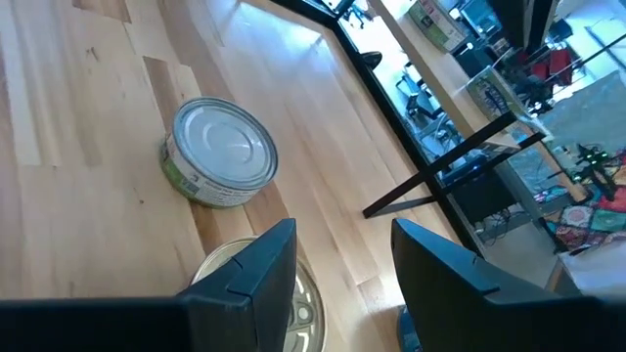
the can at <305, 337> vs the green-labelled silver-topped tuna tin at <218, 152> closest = The can.
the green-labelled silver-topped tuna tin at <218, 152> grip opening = 8 cm.
